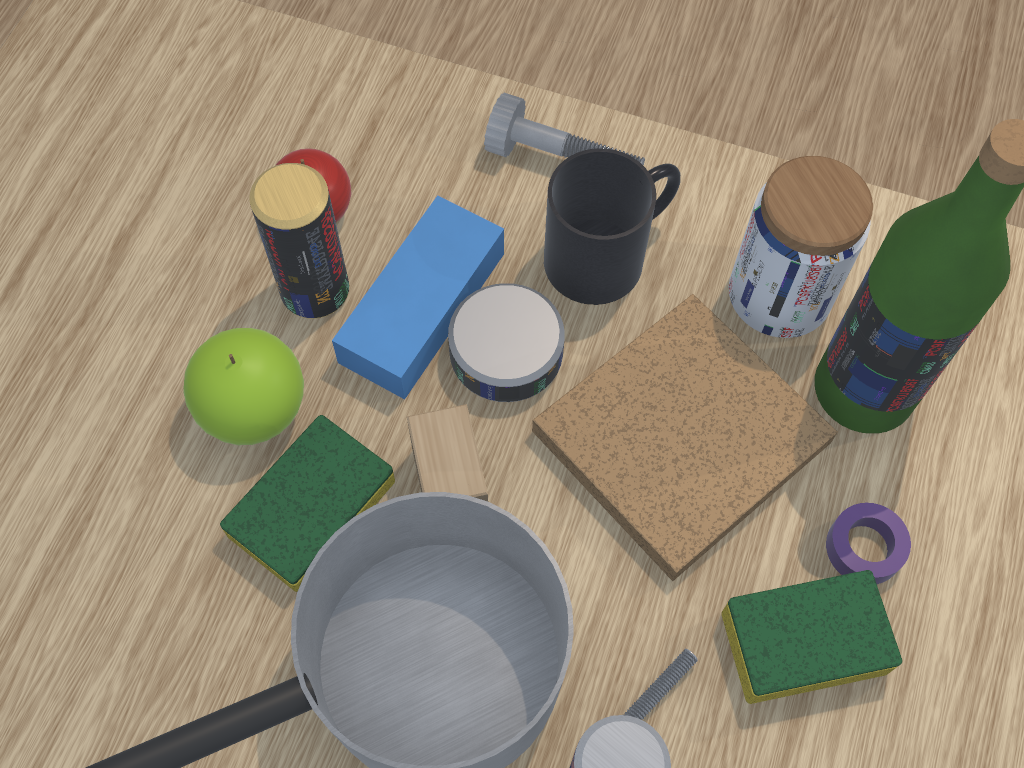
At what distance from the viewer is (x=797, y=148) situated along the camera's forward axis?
69.56 inches

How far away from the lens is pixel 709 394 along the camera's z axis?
88.8 cm

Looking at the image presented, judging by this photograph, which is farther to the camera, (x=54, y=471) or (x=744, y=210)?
(x=744, y=210)

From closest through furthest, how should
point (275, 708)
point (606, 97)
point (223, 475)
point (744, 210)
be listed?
1. point (275, 708)
2. point (223, 475)
3. point (744, 210)
4. point (606, 97)

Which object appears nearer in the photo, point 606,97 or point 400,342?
point 400,342

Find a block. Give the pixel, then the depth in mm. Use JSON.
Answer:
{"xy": [447, 452], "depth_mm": 823}

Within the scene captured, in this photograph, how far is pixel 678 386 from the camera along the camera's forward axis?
89.1 cm

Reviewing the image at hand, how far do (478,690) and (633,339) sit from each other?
0.287 m

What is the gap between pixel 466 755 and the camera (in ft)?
2.617

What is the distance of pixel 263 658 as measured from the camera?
0.827 meters

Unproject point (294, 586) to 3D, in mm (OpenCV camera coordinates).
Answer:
(-147, 137, 832)

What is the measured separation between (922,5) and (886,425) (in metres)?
1.218

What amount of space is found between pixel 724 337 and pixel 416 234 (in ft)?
0.794

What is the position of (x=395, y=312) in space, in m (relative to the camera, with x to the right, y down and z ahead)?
(-0.085, -0.052, 0.899)

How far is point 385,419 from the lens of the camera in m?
0.903

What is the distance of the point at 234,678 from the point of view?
32.34 inches

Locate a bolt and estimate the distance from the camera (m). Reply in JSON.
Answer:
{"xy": [530, 132], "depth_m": 0.974}

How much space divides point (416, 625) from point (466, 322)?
0.722 ft

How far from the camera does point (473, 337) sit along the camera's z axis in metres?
0.892
